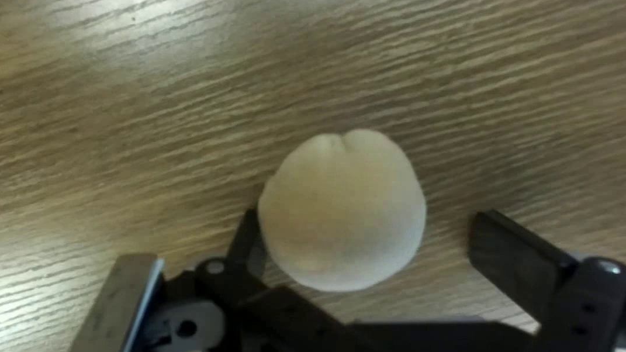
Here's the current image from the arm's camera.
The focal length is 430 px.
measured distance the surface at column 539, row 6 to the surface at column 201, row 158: 124mm
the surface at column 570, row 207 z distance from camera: 157mm
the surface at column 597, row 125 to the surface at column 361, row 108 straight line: 81mm
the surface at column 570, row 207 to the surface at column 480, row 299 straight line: 46mm
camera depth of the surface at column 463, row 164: 154mm
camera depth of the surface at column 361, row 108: 150mm
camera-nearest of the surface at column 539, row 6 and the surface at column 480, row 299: the surface at column 539, row 6
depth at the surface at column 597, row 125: 150mm
